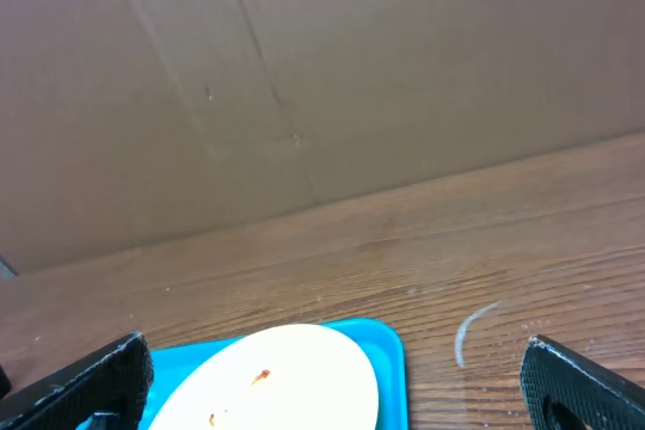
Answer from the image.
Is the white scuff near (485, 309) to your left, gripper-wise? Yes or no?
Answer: no
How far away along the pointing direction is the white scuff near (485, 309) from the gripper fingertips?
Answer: Roughly 20.1 centimetres ahead of the tips.
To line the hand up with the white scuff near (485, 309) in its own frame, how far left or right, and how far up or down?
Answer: Go 13.0 centimetres right and 14.6 centimetres down.
